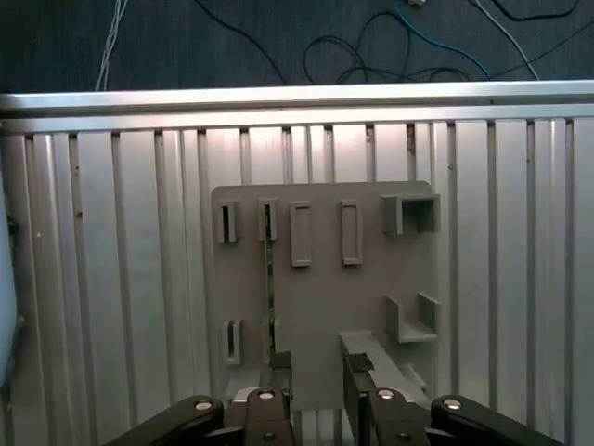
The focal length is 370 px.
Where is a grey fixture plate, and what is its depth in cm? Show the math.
Pixel: (345, 265)
Opposite edges: (322, 184), (328, 408)
Size in pixels = √((328 − 322)² + (408 − 184)²) = 224 px
True size ≈ 21.8 cm
Depth = focal length × true size / size in pixels = 370 × 21.8 / 224 = 36.0 cm
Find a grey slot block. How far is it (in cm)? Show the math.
Pixel: (406, 330)
Opposite edges: (386, 318), (437, 318)
Size in pixels = 437 − 386 = 51 px
True size ≈ 4.4 cm
Depth = focal length × true size / size in pixels = 370 × 4.4 / 51 = 31.9 cm
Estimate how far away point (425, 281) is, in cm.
35.3
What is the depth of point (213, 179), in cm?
34.7
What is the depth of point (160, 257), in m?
0.348
